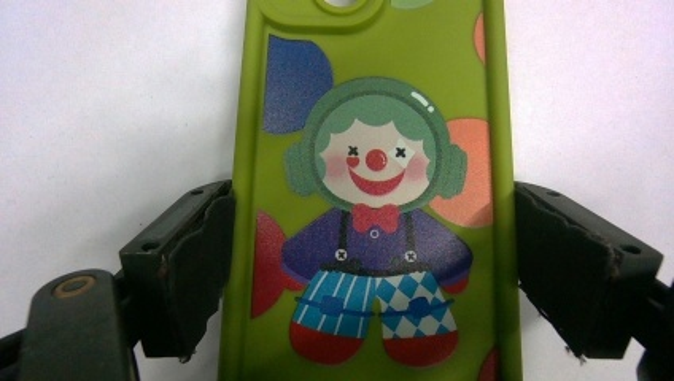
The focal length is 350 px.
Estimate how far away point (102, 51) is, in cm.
11.2
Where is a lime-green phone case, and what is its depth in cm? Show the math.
Position in the image: (371, 292)
Edge pixels: (234, 190), (511, 190)
Apparent span = 511 - 234 = 277 px
Real span ~ 6.6 cm
Depth = focal length * real span / apparent span = 350 * 6.6 / 277 = 8.3 cm
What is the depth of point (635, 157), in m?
0.105
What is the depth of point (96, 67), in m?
0.111
